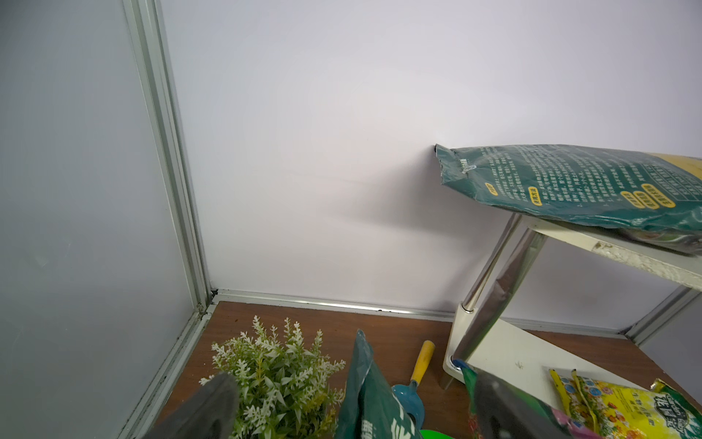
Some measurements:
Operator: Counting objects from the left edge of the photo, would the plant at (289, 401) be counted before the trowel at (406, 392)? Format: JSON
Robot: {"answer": "yes"}
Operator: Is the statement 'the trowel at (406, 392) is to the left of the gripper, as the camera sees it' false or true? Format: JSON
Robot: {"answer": "false"}
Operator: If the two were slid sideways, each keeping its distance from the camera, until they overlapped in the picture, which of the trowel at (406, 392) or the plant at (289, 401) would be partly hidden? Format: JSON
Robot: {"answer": "the trowel"}
